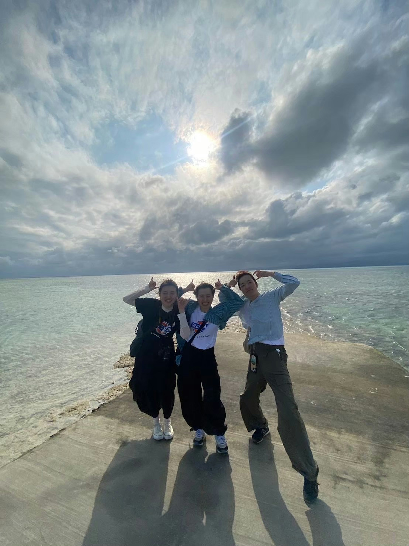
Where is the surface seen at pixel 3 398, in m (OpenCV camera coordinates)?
(-5.80, 3.61, 6.98)

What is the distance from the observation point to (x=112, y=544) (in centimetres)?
225

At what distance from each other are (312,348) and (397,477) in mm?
5823

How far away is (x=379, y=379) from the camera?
19.8ft

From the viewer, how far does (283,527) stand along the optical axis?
2.40 m

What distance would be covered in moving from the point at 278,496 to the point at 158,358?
2.17m

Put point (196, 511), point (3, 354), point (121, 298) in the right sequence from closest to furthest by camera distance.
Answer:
point (196, 511) → point (3, 354) → point (121, 298)

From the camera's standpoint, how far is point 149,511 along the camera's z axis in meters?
2.55

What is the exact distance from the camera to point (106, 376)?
8055 mm

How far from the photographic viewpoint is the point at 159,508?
260 cm

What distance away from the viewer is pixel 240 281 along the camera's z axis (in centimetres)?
367

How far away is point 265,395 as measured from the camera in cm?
517

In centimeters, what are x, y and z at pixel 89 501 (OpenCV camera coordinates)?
(-130, 257, 272)

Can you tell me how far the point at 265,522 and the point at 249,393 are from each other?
53.4 inches

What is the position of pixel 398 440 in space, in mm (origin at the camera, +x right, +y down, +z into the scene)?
(2988, 2574, 3725)

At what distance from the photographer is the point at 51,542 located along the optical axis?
231 cm

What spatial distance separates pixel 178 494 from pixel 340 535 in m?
1.67

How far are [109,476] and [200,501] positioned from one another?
122cm

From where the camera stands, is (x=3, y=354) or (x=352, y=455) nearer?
(x=352, y=455)

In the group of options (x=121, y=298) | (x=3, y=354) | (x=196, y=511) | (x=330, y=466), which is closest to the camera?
(x=196, y=511)

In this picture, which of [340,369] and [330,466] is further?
[340,369]

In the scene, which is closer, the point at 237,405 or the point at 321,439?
the point at 321,439

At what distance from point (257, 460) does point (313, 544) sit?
1.10 metres
